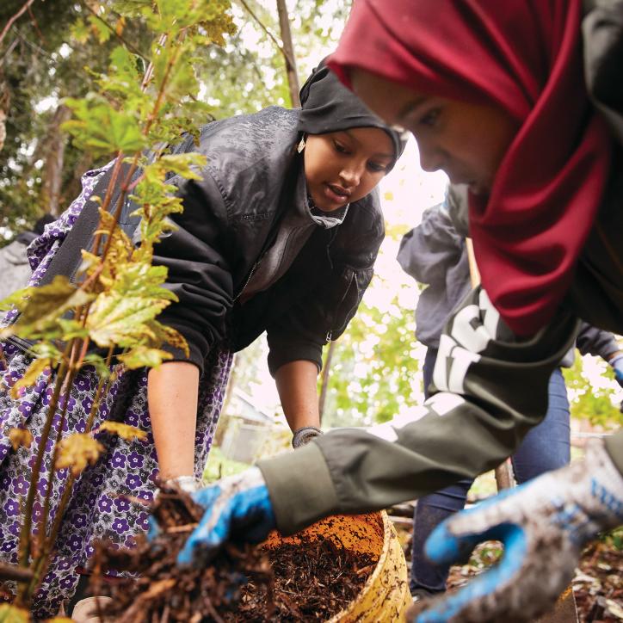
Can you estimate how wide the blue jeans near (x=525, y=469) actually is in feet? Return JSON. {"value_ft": 1}
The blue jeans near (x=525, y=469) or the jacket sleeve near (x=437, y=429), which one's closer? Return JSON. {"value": "jacket sleeve"}
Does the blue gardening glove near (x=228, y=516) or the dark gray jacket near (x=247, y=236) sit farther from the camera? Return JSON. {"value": "dark gray jacket"}
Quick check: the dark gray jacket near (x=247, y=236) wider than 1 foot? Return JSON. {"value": true}
